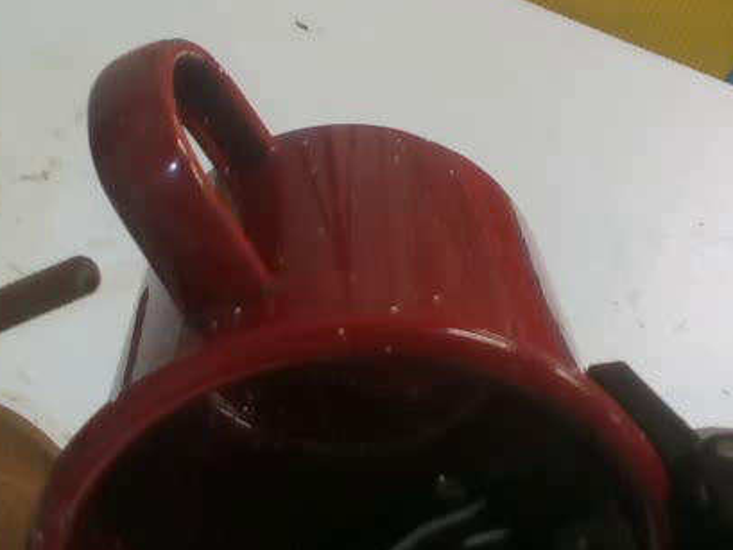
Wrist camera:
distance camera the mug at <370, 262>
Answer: 5.4in
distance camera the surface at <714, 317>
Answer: 20.4in
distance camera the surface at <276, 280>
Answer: 5.3in
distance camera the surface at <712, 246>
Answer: 21.6in
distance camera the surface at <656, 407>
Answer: 6.0in
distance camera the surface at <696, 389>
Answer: 19.3in
